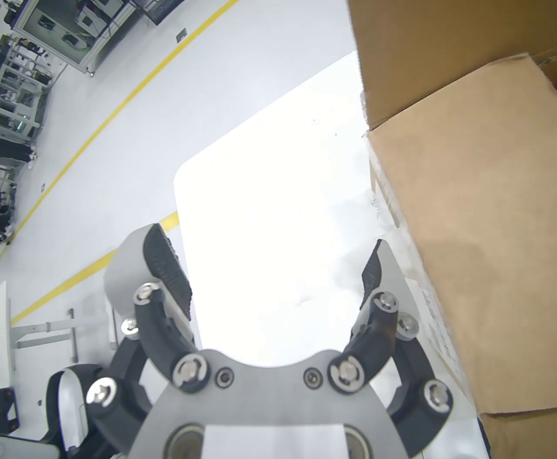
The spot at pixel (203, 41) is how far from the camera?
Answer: around 1.61 m
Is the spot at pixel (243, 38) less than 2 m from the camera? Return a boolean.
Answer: true
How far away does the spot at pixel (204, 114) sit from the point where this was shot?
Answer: around 1.44 m
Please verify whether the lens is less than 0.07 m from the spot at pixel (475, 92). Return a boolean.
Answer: false
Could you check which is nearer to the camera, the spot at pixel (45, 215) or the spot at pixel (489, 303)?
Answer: the spot at pixel (489, 303)
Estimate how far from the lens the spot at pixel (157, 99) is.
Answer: around 1.74 m
